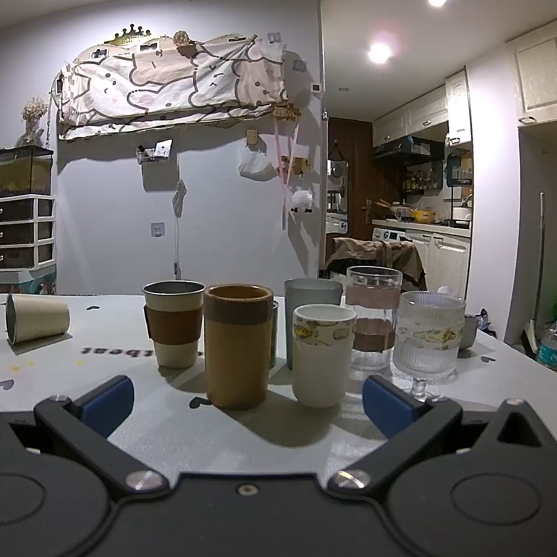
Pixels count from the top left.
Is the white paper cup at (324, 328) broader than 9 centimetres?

no

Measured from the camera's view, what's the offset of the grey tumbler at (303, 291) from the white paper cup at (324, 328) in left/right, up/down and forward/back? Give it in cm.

left 0.6 centimetres; up 3.4 centimetres; forward 9.2 centimetres

